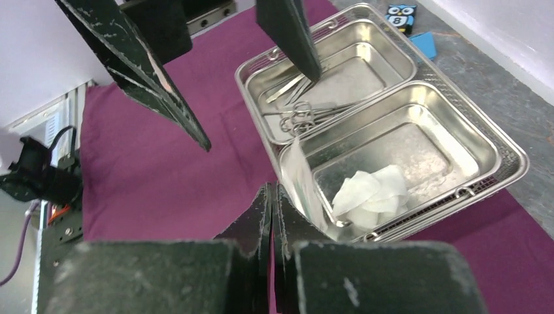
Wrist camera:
Measure the spot at (389, 185) to the spot at (493, 144), straight line. I need it in inches. Answer: approx. 4.8 in
Less than 30 in between the lens and the spot at (493, 144)? Answer: yes
whether the spot at (80, 72) is farther from the viewer than the spot at (389, 185) Answer: yes
Estimate how far from the lens the spot at (454, 139) is. I need it in inches. Answer: approx. 14.9 in
